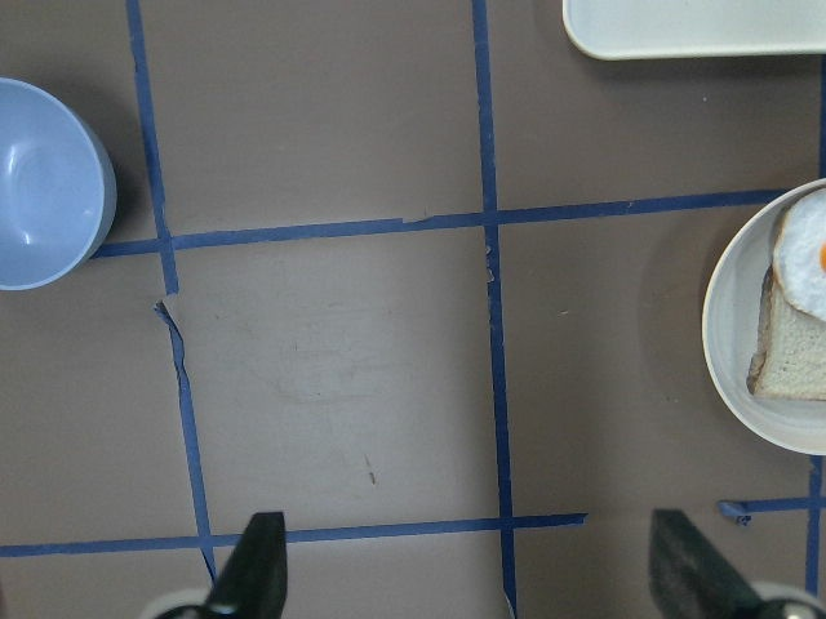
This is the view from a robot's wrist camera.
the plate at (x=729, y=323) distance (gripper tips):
14.1 in
